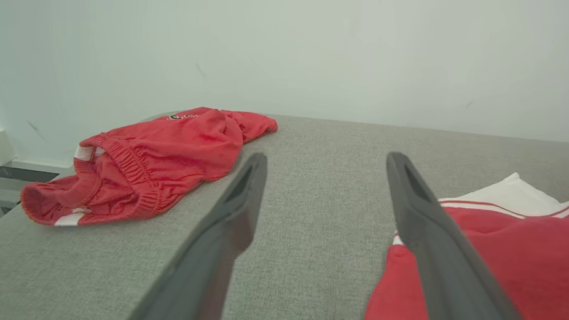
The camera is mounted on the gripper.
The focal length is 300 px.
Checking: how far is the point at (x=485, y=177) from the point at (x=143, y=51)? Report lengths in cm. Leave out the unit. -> 67.7
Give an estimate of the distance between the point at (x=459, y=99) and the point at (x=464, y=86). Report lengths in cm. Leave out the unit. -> 2.8
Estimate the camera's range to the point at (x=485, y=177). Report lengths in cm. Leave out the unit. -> 31.8
